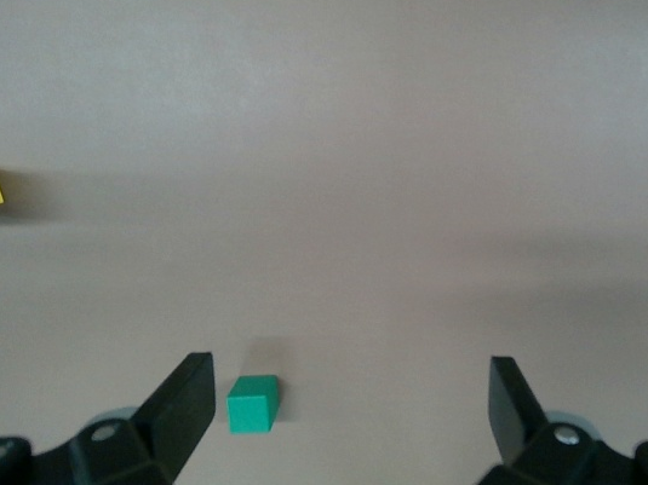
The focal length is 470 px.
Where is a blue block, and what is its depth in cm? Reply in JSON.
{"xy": [252, 400], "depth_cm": 55.7}
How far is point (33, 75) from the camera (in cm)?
55.0
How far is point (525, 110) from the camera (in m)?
0.56
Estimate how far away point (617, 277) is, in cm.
59.3
